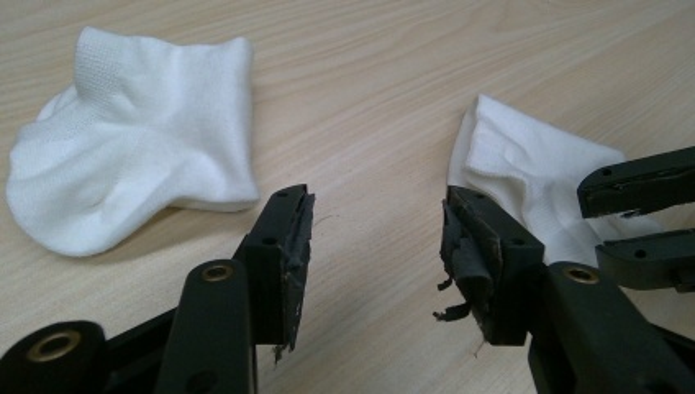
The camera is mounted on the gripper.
the surface at (390, 22) camera range	9 inches
distant one of the surface at (484, 99), the surface at (490, 361)	the surface at (484, 99)
3D distance between the surface at (490, 361) and the surface at (394, 278)	2 inches
viewer distance to the surface at (122, 273)	5 inches
closest between the surface at (412, 327) and the surface at (258, 309)	the surface at (258, 309)
